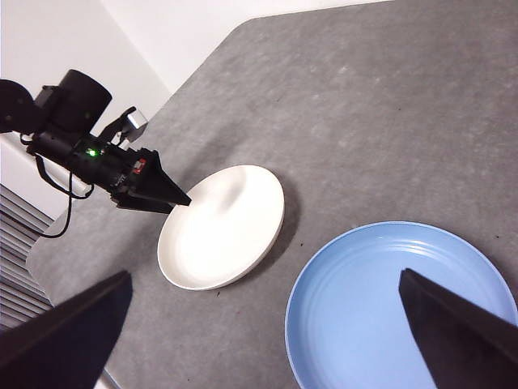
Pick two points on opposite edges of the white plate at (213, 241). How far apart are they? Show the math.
Real size ≈ 19.3 cm
Edge pixels: (169, 281), (274, 176)
Size in the image = √((274 − 169)² + (281 − 176)²) = 148 px
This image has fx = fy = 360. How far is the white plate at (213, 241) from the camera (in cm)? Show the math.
Depth = focal length × real size / size in the image = 360 × 19.3 / 148 = 46.9 cm
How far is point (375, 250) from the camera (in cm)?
38.5
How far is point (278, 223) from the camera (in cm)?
44.9
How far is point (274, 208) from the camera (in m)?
0.47
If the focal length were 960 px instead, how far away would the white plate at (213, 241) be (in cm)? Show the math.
Depth = focal length × real size / size in the image = 960 × 19.3 / 148 = 125.2 cm
